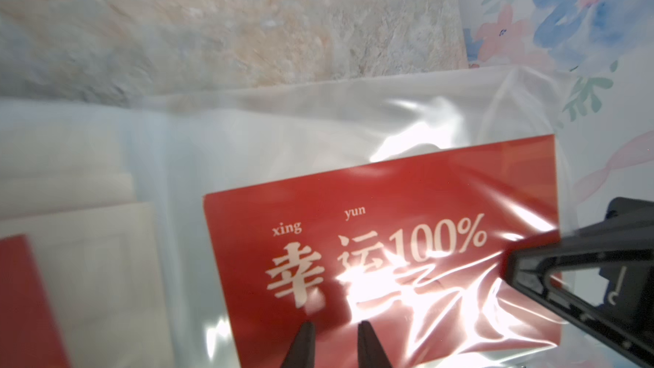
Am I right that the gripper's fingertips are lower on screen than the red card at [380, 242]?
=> Yes.
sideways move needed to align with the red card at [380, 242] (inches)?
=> Relative to the jaws, the side-to-side position of the red card at [380, 242] is 0.7in to the right.
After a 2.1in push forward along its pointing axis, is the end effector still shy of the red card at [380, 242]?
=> no
